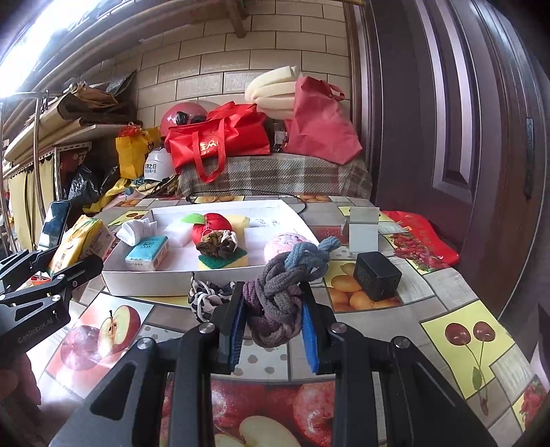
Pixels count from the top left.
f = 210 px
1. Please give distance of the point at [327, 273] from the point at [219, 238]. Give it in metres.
0.161 m
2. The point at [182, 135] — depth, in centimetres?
71.0 cm
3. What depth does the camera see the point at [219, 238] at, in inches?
11.2 in
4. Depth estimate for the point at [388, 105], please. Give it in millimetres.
590 mm
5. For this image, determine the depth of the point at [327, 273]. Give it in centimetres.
29.7 cm
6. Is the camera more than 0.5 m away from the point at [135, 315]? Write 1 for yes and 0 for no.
0
